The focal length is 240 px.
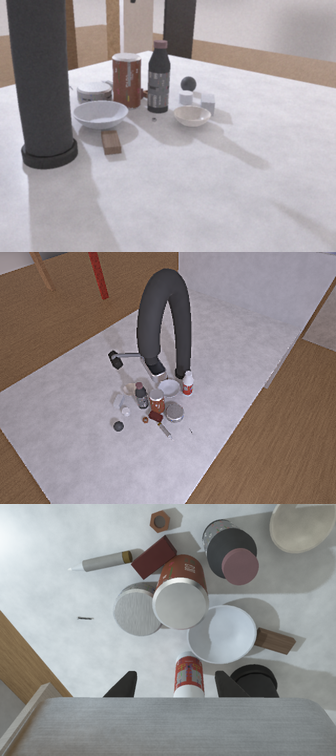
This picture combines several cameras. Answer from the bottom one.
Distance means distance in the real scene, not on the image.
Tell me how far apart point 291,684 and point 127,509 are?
0.433m

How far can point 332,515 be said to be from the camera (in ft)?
0.993

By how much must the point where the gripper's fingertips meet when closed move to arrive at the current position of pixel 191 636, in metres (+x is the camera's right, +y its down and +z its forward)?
(0.034, -0.023, 0.235)

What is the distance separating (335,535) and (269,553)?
88 mm

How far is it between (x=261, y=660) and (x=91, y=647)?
32.6cm

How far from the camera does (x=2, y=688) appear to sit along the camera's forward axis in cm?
146.5

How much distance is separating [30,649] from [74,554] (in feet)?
3.849

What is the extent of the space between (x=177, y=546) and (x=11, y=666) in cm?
146.0

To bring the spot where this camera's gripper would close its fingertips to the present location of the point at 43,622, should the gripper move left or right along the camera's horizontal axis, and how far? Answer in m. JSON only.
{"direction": "left", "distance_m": 0.237}

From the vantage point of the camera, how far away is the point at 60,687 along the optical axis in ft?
4.836

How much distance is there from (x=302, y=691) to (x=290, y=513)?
0.339 metres

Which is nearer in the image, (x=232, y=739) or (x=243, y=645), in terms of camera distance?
(x=232, y=739)

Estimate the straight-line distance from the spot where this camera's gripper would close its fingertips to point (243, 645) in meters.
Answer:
0.270

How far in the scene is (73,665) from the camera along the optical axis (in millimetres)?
489

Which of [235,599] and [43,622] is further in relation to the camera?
[43,622]

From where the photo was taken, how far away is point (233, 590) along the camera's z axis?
38.4 centimetres

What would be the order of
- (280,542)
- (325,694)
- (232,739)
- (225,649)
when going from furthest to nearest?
(325,694) → (225,649) → (280,542) → (232,739)

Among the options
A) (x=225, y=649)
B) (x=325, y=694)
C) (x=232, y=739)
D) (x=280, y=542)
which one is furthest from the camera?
(x=325, y=694)

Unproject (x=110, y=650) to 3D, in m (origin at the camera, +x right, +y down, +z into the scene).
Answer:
(-0.113, 0.040, 0.463)

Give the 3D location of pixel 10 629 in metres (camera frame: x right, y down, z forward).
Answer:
(-0.851, -0.001, 1.281)

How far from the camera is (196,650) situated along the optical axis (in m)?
0.419

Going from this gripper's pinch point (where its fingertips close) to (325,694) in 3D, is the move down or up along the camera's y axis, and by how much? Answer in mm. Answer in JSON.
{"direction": "down", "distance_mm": 96}

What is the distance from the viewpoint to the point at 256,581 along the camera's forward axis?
37.4 cm

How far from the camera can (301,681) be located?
465 millimetres

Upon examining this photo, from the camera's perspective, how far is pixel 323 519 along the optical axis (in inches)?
12.37

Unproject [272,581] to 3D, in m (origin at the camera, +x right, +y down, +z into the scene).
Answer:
(0.163, -0.075, 0.372)

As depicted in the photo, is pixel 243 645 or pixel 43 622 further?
pixel 43 622
